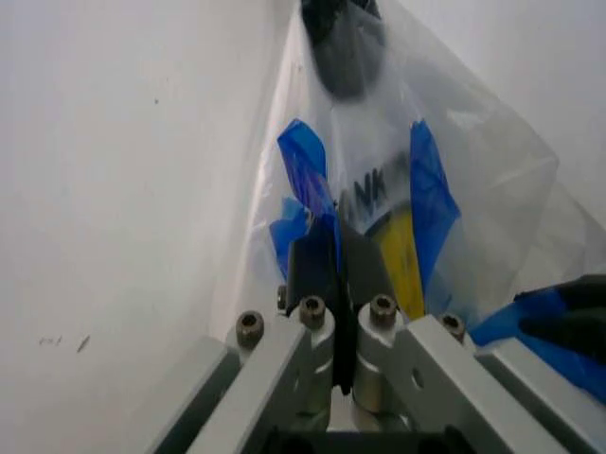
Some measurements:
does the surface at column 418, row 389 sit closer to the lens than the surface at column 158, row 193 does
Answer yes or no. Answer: yes
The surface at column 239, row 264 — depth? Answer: 23.1 centimeters
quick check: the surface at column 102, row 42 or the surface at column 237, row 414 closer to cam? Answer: the surface at column 237, row 414
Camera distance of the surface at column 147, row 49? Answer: 19.3 centimeters
